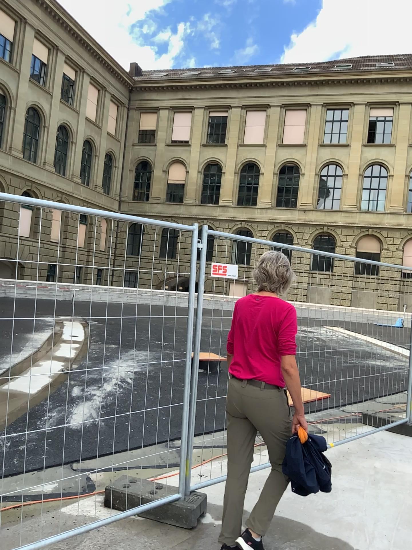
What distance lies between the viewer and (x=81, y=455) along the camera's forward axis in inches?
150

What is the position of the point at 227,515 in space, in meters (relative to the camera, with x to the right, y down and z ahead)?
(0.12, 1.36, 2.57)

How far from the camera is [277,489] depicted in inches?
104

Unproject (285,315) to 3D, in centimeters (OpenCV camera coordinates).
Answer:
(44, 24, 254)

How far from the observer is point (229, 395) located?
2637 millimetres

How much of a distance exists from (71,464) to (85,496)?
57 cm

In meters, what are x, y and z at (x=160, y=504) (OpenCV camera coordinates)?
(-0.30, 1.52, 3.00)

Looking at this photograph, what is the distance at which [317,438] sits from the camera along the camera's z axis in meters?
2.58

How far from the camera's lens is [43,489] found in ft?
10.8

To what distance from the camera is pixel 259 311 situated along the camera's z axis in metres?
2.57

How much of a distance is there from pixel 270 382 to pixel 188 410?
781mm

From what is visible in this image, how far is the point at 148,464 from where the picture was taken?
3887mm

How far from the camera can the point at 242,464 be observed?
269 cm

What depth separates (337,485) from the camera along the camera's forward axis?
3777mm
